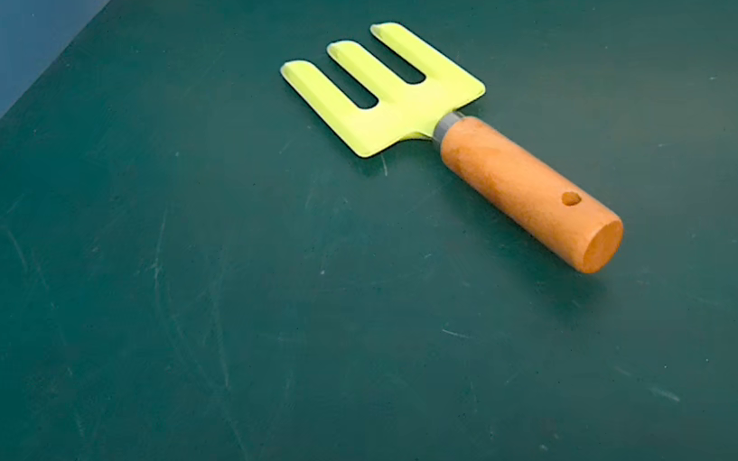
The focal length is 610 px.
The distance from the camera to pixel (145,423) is 213mm.
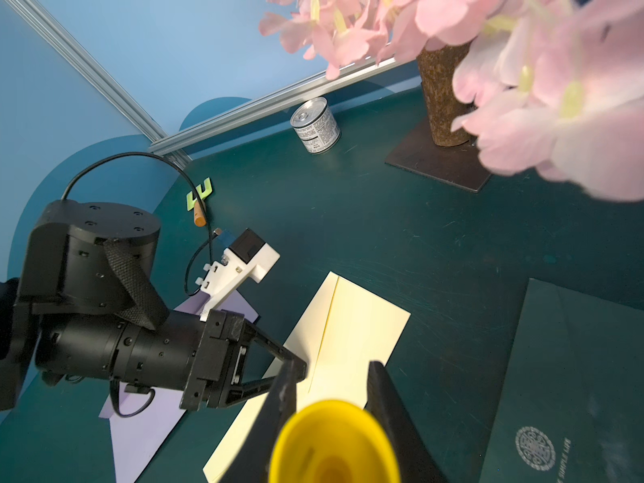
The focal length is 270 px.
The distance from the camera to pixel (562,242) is 242mm.
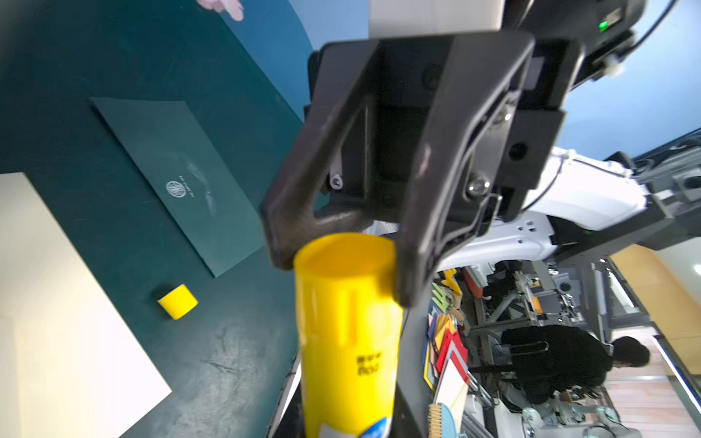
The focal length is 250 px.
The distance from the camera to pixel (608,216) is 288mm.
